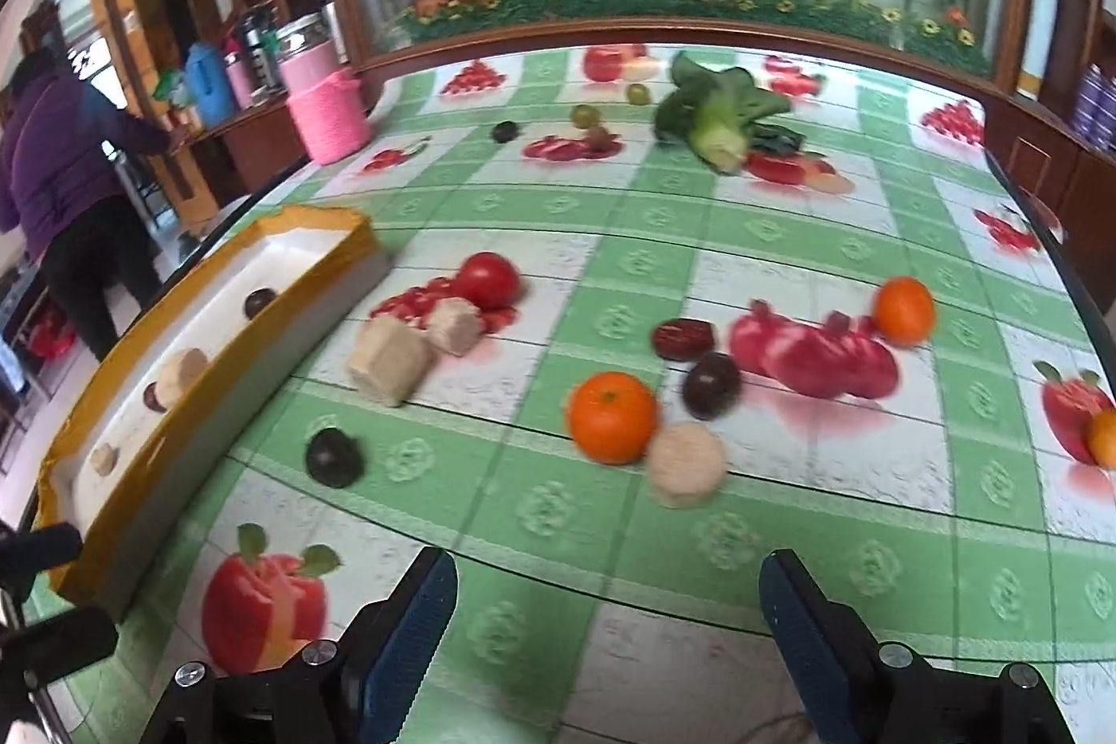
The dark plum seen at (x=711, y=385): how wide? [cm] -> 2.7
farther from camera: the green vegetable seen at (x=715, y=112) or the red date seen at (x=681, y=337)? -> green vegetable
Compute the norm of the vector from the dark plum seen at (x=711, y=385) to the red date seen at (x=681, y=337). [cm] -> 3.4
